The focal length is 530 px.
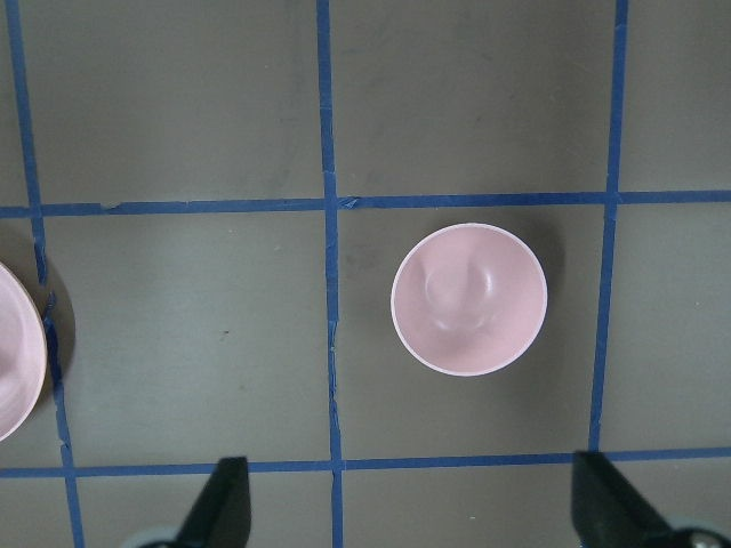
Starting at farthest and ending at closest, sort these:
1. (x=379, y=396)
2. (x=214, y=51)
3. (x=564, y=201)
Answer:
(x=379, y=396) → (x=564, y=201) → (x=214, y=51)

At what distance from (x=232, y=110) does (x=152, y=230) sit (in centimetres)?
11.9

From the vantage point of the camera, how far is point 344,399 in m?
0.472

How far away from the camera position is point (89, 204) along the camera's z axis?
0.435 metres

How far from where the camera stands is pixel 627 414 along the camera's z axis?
1.577ft

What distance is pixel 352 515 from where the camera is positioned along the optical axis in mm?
494

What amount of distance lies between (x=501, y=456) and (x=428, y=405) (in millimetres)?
85

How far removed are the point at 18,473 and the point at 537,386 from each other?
476 millimetres

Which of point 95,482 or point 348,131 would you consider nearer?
point 348,131

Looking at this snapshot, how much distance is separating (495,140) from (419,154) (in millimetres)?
62

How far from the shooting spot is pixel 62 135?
42.4cm

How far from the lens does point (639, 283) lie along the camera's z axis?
0.457 m

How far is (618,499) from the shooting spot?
0.391ft

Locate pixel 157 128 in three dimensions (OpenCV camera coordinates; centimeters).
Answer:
(-16.8, -11.8, 42.4)

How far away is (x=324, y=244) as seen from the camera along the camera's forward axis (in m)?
0.445

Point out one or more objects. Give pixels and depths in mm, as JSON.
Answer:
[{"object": "bowl", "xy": [470, 299], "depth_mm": 452}]

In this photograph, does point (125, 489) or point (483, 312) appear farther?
point (125, 489)

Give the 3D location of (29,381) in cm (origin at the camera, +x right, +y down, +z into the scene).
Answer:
(-28.3, 8.9, 44.3)
